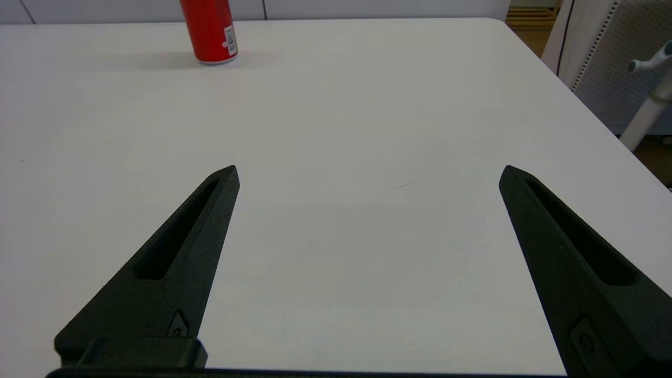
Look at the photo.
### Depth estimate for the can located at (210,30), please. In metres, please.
The depth is 0.442 m.

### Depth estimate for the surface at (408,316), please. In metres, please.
The depth is 0.227 m.

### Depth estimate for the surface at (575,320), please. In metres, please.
The depth is 0.090 m.

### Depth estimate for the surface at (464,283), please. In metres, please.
The depth is 0.244 m.

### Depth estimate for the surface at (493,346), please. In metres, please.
The depth is 0.215 m.

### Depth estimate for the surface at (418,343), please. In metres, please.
The depth is 0.216 m.

